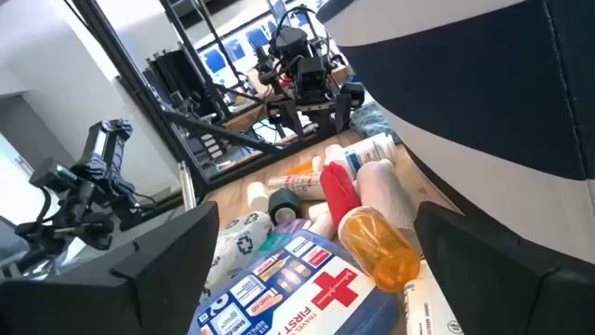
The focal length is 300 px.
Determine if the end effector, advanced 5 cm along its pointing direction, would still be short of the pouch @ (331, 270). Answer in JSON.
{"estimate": true}
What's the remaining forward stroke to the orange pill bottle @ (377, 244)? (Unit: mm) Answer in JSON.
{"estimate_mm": 111}
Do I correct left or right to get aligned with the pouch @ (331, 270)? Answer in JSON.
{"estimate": "right"}
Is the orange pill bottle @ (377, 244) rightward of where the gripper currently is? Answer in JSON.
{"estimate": true}
